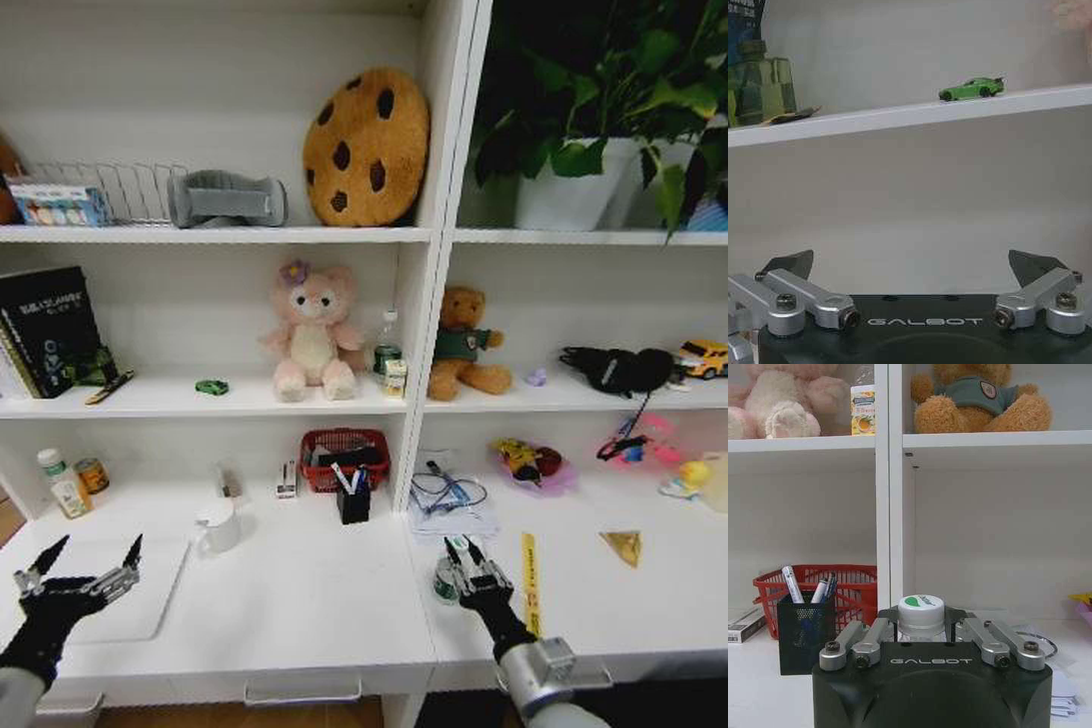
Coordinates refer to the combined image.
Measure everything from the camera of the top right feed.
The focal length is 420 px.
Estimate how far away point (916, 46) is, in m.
0.681
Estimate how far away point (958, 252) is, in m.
0.736
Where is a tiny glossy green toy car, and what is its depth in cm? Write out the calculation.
Pixel: (971, 90)
Opposite edges: (939, 92), (1003, 84)
Apparent size = sqrt((1003 - 939)^2 + (92 - 84)^2) = 64 px
True size ≈ 8.0 cm
Depth = focal length * true size / apparent size = 420 * 8.0 / 64 = 52.5 cm
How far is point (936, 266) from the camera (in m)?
0.744
